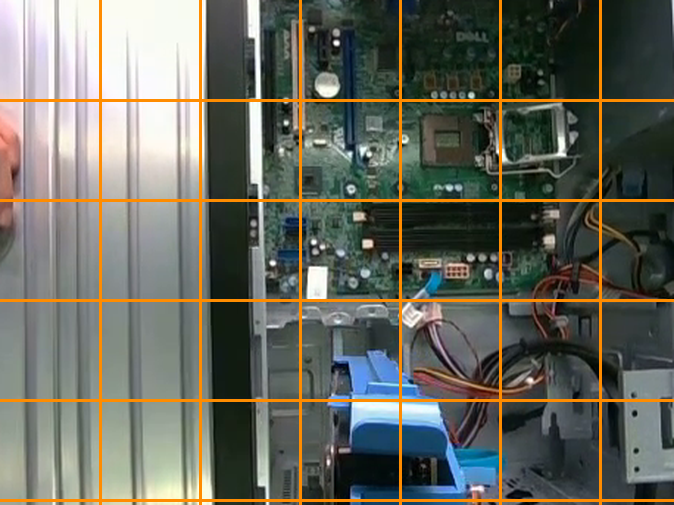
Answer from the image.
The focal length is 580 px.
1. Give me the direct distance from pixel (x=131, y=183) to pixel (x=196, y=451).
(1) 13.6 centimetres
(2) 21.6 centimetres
(2)
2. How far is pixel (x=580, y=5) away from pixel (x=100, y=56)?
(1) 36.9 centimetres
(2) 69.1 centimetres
(1)
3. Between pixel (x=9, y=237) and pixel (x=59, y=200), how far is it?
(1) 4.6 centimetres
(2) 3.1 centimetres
(1)
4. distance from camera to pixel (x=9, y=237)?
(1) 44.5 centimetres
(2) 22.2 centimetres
(1)
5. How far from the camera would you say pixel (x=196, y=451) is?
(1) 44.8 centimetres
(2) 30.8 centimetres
(1)
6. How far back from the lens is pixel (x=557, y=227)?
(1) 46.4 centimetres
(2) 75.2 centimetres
(1)
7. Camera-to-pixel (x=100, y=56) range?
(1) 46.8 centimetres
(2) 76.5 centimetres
(1)
